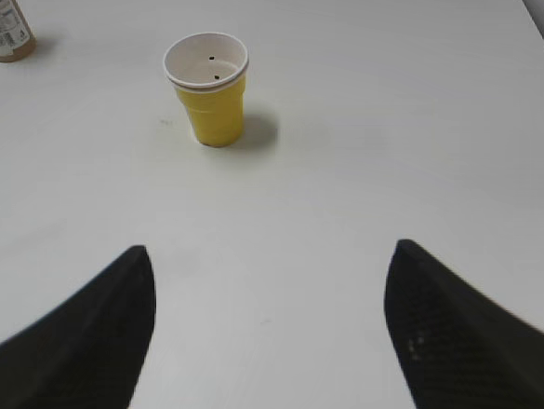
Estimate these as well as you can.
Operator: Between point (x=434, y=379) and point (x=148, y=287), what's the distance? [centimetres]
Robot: Somewhere around 6.8 centimetres.
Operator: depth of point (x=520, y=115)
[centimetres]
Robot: It's roughly 43.0 centimetres from the lens.
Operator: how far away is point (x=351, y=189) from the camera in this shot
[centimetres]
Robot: I'd say 38.9 centimetres.
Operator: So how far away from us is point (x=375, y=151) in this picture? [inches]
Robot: Depth: 16.2 inches.
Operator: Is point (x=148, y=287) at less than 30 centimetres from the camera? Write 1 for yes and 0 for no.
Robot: 1
